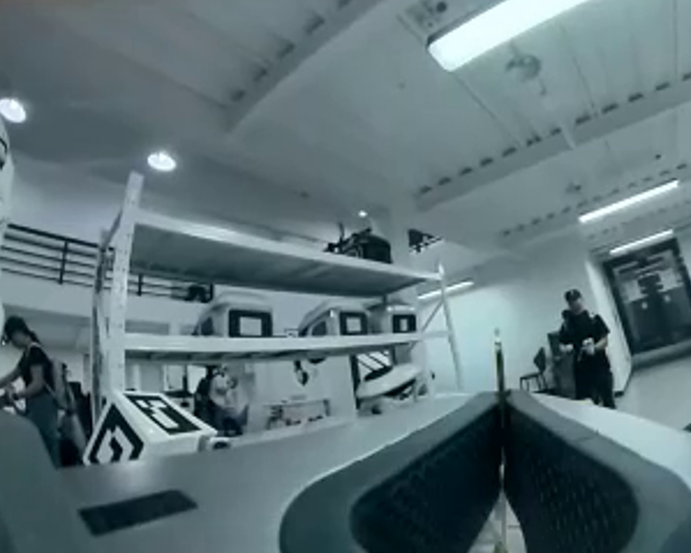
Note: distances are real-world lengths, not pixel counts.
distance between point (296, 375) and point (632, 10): 5.74 metres
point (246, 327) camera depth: 1.77 metres
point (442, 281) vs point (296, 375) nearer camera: Point (442, 281)
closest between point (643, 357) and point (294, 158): Point (294, 158)
